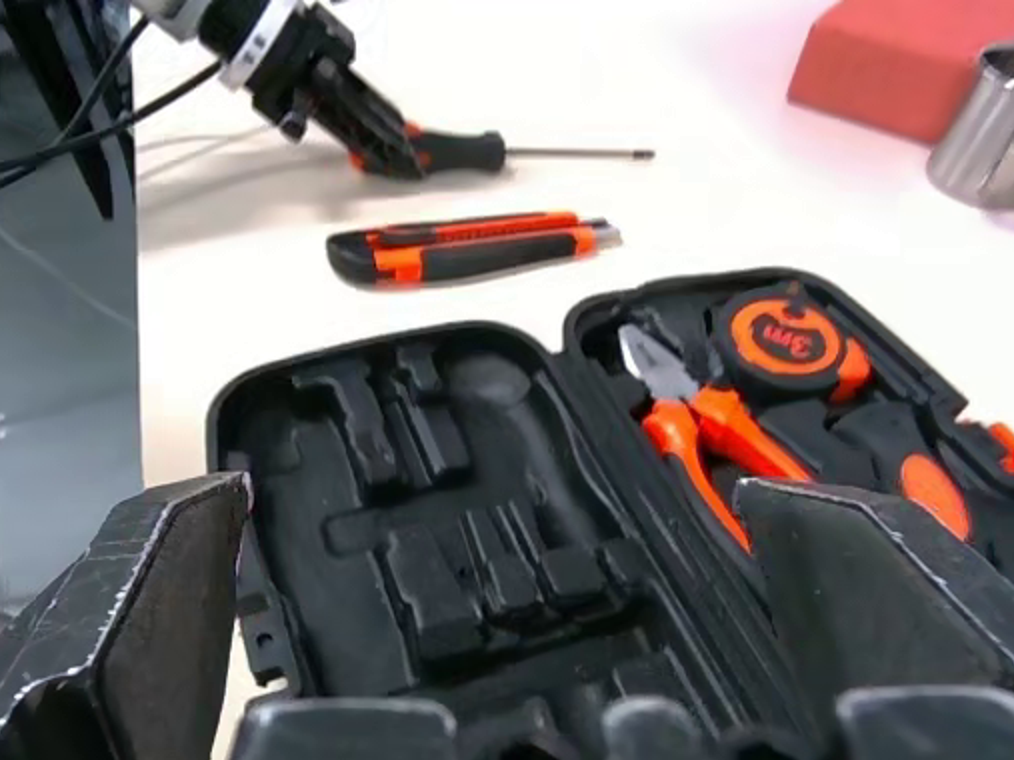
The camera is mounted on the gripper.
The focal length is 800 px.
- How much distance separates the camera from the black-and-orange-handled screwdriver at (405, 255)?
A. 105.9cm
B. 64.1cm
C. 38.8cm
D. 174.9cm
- C
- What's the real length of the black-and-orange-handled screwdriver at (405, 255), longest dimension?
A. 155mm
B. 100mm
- A
